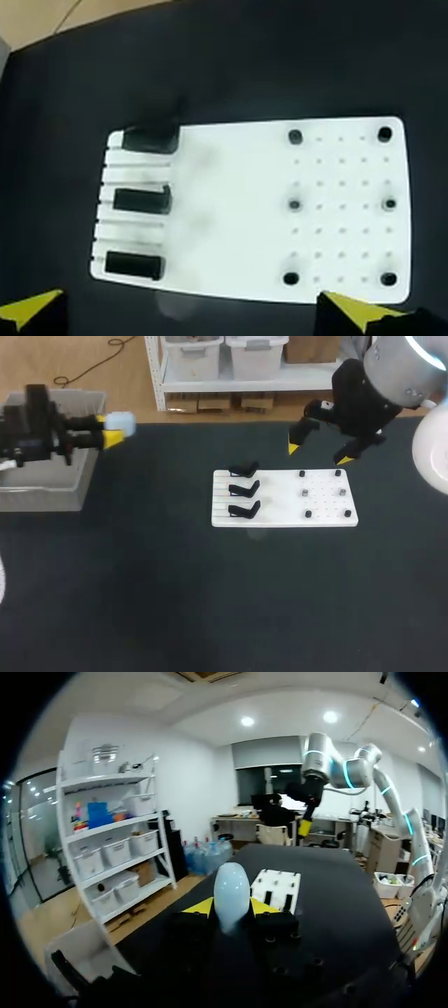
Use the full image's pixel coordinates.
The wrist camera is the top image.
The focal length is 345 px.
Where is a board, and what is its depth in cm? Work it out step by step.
Position in the image: (242, 226)
Edges: (248, 122), (251, 299)
Size in the image = √((251 − 248)² + (299 − 122)²) = 177 px
True size ≈ 15.7 cm
Depth = focal length × true size ÷ size in the image = 345 × 15.7 ÷ 177 = 30.6 cm
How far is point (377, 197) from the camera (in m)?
0.26
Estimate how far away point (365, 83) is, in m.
0.29
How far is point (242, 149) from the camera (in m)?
0.31
